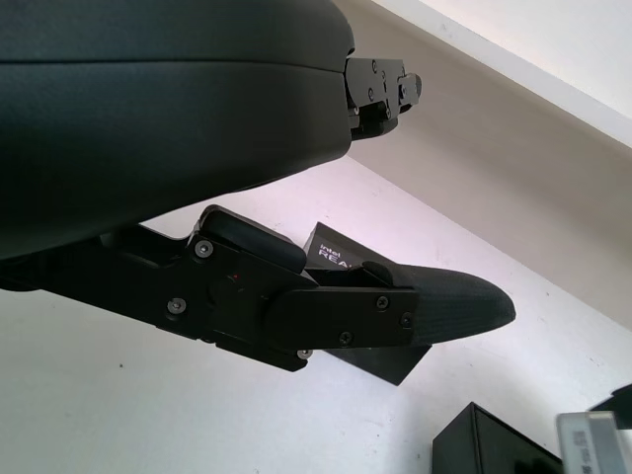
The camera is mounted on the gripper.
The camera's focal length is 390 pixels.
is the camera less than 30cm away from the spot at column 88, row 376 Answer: yep
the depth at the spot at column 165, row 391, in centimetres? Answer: approximately 16.0cm
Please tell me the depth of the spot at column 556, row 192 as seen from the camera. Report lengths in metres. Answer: approximately 0.517m
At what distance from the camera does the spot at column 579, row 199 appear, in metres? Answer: approximately 0.512m
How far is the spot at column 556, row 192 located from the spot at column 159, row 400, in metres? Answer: approximately 0.544m
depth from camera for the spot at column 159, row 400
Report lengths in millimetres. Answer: approximately 156mm
